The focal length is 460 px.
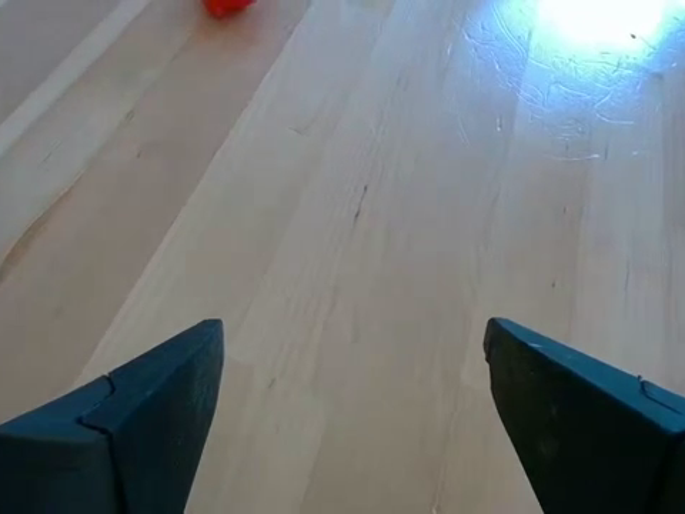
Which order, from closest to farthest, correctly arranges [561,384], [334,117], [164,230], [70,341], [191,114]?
[561,384], [70,341], [164,230], [191,114], [334,117]

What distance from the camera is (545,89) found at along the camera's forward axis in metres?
0.31

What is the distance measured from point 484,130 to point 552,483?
0.758ft

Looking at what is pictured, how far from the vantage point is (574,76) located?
1.046ft

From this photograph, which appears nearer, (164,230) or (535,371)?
(535,371)

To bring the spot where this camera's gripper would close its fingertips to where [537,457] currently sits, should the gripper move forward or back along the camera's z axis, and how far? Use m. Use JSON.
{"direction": "back", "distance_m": 0.026}

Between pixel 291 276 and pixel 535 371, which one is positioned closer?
pixel 535 371

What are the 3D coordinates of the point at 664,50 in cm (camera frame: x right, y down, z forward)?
(23.3, -15.0, 35.6)

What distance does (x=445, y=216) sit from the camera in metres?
0.24

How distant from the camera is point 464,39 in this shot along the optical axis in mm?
312

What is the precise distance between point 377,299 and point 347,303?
1.4 centimetres

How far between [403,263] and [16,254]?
16.5 cm

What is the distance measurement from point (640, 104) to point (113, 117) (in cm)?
32.5

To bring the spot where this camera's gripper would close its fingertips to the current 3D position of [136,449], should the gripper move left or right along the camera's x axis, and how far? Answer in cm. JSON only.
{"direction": "left", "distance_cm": 3.0}

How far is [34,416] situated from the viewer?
59 mm

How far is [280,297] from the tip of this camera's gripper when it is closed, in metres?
0.09

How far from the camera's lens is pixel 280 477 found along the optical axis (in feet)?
0.54

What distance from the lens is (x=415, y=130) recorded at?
26.3cm

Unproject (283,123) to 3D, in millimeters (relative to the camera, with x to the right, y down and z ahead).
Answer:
(-31, -70, 240)

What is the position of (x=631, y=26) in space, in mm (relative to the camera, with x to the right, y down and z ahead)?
(214, -172, 363)

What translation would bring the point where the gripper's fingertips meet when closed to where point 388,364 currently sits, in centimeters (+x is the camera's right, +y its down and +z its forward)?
(1.8, 2.5, 8.5)

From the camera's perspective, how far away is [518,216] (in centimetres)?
25.3

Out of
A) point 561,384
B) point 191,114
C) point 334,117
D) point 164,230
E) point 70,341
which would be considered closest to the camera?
point 561,384

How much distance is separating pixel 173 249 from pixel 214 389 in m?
0.11

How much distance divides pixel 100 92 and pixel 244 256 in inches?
4.48

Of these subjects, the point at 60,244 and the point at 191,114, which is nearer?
the point at 60,244

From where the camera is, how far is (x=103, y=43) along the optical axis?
234 mm
